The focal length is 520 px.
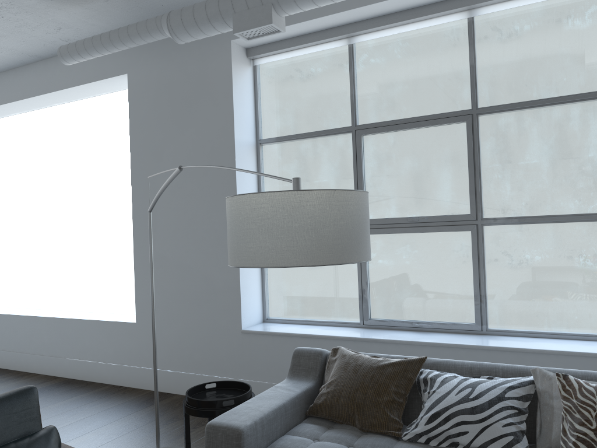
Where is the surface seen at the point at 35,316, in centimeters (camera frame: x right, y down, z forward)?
(-274, 96, 539)

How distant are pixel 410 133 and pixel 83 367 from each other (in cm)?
1570

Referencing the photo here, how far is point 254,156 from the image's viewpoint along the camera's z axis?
4.43 m

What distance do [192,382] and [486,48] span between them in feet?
61.0

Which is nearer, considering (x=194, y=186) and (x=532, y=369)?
(x=532, y=369)

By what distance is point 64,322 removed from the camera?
5.17 metres

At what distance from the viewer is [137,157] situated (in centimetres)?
469

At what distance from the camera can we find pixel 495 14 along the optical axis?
1861cm

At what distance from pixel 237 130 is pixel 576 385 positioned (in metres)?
3.04

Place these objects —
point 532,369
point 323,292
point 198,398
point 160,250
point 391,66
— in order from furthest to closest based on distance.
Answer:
point 391,66 → point 323,292 → point 160,250 → point 198,398 → point 532,369

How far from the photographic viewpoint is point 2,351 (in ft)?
18.5

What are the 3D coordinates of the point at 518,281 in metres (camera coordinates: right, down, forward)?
(7.94, 2.08, 18.70)

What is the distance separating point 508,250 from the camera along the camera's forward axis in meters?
18.7

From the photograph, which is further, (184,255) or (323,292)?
(323,292)

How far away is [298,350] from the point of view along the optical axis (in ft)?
9.83

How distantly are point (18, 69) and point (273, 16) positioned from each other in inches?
143

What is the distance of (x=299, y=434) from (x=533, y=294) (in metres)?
18.2

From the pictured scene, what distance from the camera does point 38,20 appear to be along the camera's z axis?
4359 mm

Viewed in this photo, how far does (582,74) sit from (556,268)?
7211mm

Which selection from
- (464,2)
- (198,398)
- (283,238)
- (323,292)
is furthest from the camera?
(323,292)

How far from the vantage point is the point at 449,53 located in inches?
751

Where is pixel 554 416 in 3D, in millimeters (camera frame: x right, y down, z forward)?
(1069, 804, 2156)

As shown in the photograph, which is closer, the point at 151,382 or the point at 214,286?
the point at 214,286
